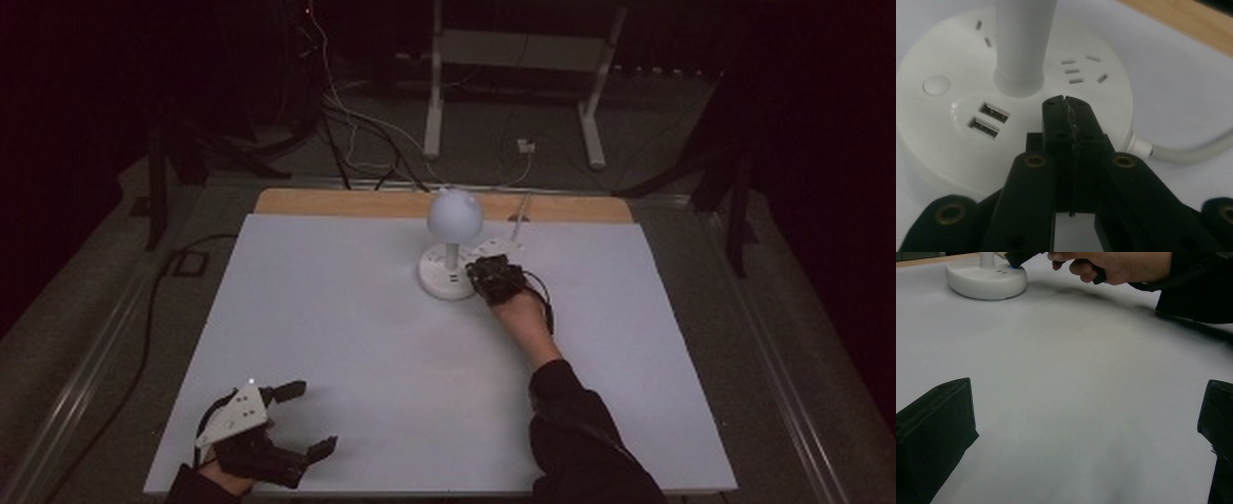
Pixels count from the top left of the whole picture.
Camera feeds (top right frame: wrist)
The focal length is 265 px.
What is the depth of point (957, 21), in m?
0.14
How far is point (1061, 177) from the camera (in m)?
0.08
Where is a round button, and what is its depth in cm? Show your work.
Pixel: (935, 85)
Edges: (923, 85), (950, 85)
Size in the image = 950 - 923 = 27 px
True size ~ 1.2 cm
Distance from the camera = focal length * true size / size in the image = 265 * 1.2 / 27 = 11.8 cm
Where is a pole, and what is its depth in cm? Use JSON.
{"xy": [1026, 28], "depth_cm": 7.7}
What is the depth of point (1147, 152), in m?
0.12
